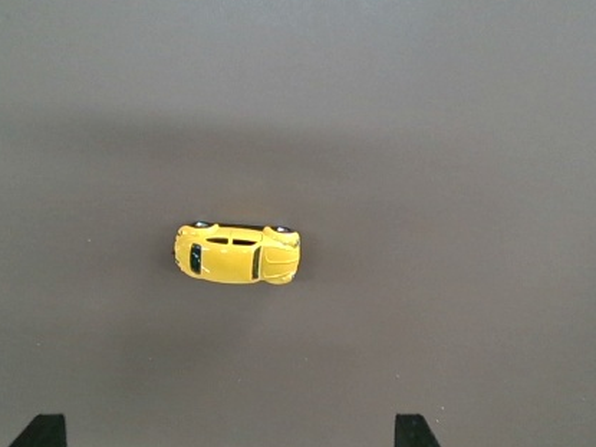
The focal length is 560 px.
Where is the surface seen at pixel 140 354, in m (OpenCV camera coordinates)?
(-0.147, 0.121, 0.511)

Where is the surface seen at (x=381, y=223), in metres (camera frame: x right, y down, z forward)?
(0.071, 0.000, 0.487)

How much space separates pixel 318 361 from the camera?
528mm

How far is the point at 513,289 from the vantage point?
1.704 feet

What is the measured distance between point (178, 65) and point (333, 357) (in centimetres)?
29.6

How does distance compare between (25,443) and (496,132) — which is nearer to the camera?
(25,443)

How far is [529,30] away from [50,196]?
40.9 cm

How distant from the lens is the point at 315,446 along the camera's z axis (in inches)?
22.06

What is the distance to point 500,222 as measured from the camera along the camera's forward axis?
496mm

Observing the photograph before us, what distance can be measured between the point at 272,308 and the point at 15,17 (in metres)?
0.317

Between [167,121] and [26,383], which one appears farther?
[26,383]

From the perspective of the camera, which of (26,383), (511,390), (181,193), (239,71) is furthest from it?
(511,390)

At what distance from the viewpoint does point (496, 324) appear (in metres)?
0.530

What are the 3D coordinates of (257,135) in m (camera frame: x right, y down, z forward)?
(-0.033, -0.072, 0.453)

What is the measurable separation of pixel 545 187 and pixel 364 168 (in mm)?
159

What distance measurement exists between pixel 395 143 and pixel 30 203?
30.9cm

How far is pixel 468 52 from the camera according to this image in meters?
0.444

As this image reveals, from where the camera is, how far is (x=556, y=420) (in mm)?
573

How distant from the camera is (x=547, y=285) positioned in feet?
1.708

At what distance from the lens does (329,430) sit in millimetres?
555

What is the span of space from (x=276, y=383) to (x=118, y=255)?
19.2 centimetres

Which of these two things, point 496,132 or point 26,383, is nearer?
point 496,132

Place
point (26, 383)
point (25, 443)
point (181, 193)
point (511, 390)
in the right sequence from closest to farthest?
point (25, 443) < point (181, 193) < point (26, 383) < point (511, 390)
